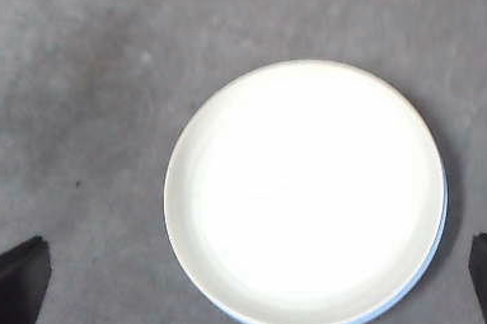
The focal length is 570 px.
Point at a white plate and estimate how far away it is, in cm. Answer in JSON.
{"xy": [307, 187], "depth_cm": 43.9}
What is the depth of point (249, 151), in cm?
45.9
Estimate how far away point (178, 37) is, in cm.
55.0
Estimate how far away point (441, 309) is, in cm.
37.7
